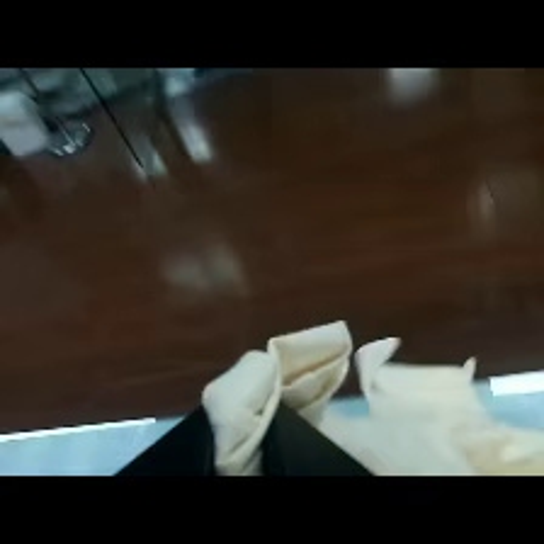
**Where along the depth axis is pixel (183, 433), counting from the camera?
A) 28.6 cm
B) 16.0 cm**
B) 16.0 cm

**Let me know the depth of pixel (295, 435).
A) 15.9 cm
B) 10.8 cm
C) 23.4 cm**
A) 15.9 cm

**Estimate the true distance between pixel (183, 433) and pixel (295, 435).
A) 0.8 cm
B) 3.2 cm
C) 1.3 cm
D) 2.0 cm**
B) 3.2 cm

